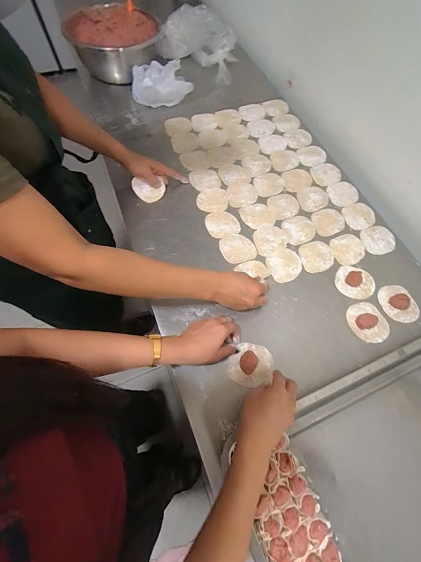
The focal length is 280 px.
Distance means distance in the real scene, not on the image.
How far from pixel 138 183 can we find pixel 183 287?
346 millimetres

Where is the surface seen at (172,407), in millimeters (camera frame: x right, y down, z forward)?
(-150, 521, 1170)

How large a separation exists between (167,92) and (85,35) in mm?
369

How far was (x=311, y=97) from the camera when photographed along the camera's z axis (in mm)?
865

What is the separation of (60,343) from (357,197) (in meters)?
0.719

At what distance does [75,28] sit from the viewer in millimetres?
852

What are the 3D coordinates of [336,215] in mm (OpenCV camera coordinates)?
(314, -161, 664)

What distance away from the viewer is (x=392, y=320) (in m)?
0.555

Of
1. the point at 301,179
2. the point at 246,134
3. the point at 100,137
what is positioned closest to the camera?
the point at 100,137

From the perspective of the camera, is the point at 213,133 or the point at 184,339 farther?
the point at 213,133

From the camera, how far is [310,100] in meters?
0.868

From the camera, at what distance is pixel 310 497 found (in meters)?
0.408

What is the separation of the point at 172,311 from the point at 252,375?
199 millimetres

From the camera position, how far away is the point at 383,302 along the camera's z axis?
1.885 ft

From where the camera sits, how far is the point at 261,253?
61.8 centimetres

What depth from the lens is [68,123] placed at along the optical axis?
0.588 metres

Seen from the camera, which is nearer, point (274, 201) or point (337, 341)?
point (337, 341)

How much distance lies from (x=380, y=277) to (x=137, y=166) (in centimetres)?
60.8

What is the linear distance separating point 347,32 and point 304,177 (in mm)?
507

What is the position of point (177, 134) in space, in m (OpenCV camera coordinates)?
(-0.089, -0.413, 0.770)

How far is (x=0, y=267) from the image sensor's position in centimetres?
52.7

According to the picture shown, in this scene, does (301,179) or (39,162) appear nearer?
(39,162)

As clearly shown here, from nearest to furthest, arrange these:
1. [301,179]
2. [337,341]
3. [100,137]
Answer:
[337,341]
[100,137]
[301,179]
